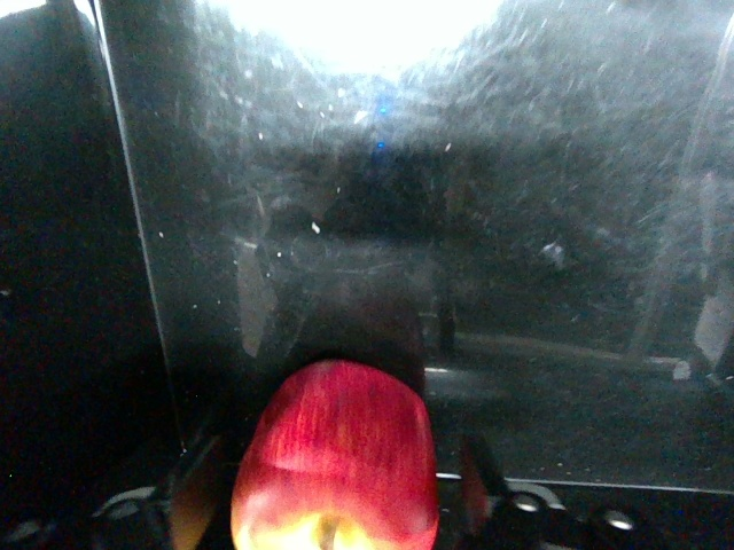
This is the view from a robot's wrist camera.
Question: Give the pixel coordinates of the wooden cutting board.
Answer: not found

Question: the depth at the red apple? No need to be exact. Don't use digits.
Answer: fourteen centimetres

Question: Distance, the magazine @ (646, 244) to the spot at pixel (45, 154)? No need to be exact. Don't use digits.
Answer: no magazine visible

